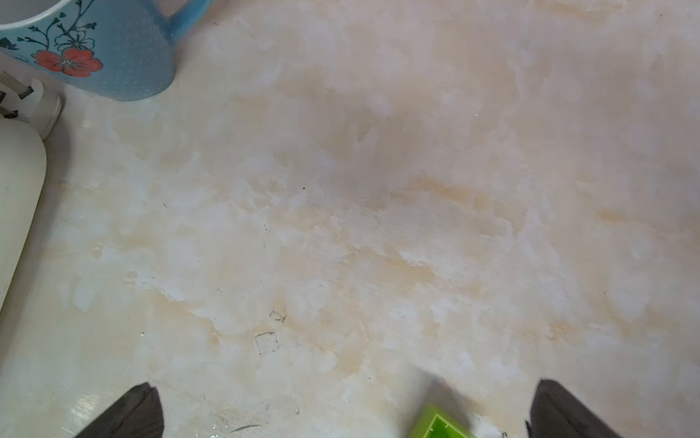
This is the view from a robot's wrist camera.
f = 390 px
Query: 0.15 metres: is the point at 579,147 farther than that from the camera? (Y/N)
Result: Y
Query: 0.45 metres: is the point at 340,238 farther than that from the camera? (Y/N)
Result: N
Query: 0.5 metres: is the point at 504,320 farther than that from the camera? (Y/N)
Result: N
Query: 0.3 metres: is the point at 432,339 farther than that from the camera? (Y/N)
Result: N
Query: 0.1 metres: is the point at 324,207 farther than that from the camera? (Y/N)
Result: Y
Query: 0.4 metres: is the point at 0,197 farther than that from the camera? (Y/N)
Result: N
